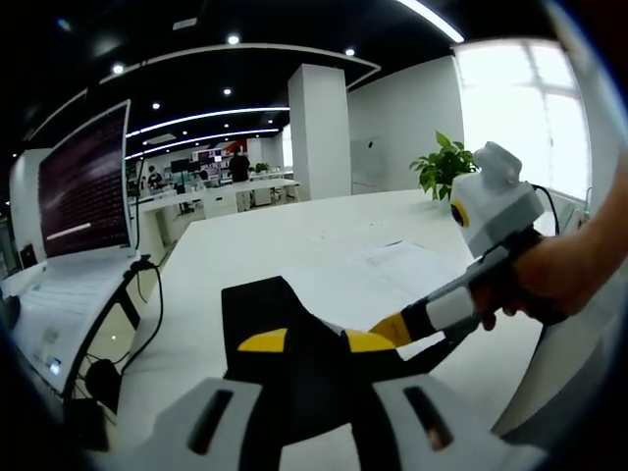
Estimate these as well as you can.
Which one's further back, the point at (347, 299) or the point at (379, 168)?
Answer:
the point at (379, 168)
Which one's further back, the point at (239, 403) or the point at (210, 159)?
Answer:
the point at (210, 159)
Which one's further back, the point at (443, 89) or the point at (364, 279)?
Answer:
the point at (443, 89)
What's the 3D distance the point at (364, 279) to the point at (186, 376)?
Answer:
338 mm
How far off is the point at (186, 376) from whoever took this picture?
Answer:
180 mm
what is distance between the point at (239, 403) and the point at (379, 168)
Answer:
3562 mm
Determine the distance from the point at (443, 89) to the point at (347, 299).
Answer:
2991 mm
